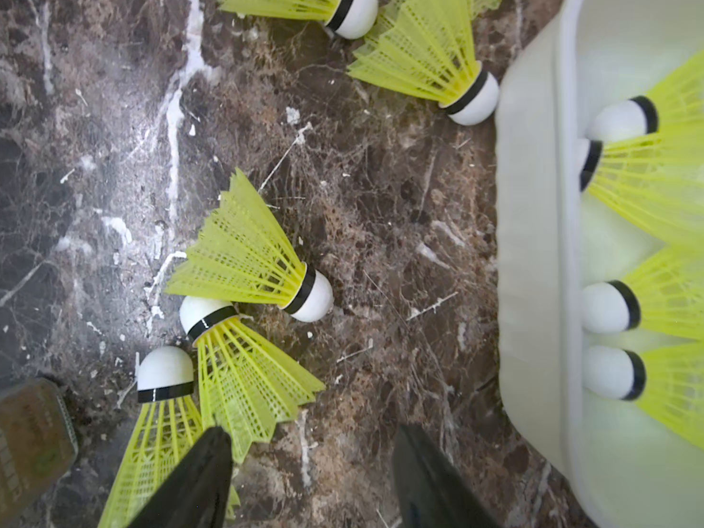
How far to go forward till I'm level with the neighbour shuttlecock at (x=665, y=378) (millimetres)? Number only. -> 64
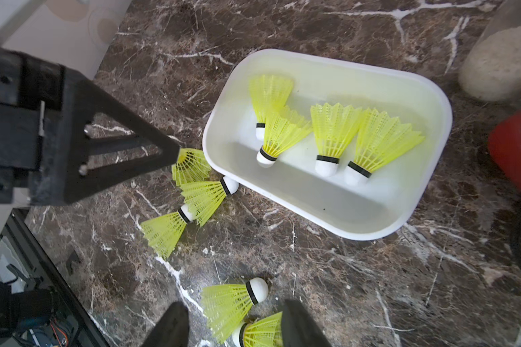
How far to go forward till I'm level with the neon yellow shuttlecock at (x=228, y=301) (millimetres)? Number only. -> 120
